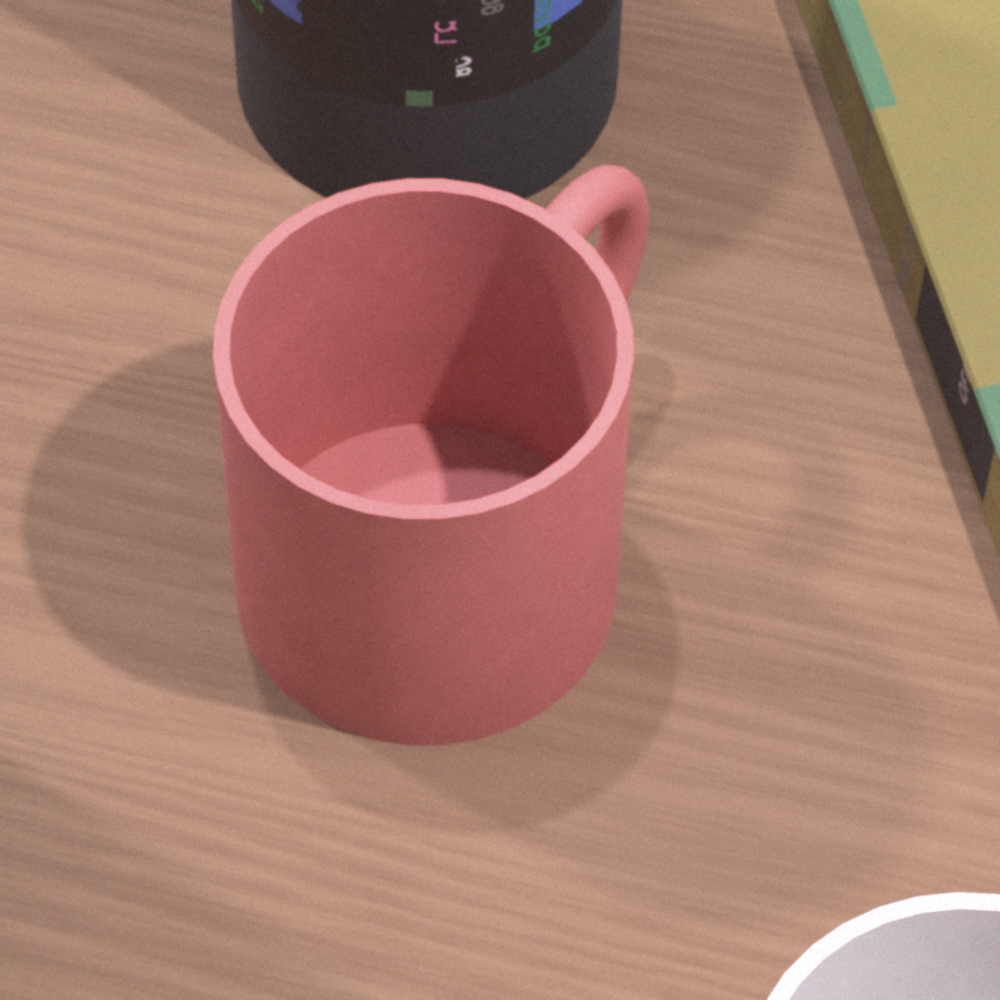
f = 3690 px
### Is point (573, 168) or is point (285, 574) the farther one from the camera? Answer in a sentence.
Of point (573, 168) and point (285, 574), the more remote from the camera is point (573, 168).

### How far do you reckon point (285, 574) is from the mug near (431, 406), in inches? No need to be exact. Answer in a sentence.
The 3D distance between point (285, 574) and the mug near (431, 406) comes to 3 inches.

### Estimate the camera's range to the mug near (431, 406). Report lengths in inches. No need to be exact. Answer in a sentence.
The range from the camera to the mug near (431, 406) is 31 inches.

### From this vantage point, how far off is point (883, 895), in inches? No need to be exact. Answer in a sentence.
The photo places point (883, 895) at a depth of 29 inches.

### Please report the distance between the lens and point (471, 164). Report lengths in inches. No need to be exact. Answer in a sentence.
From where the picture was taken, point (471, 164) is about 32 inches away.

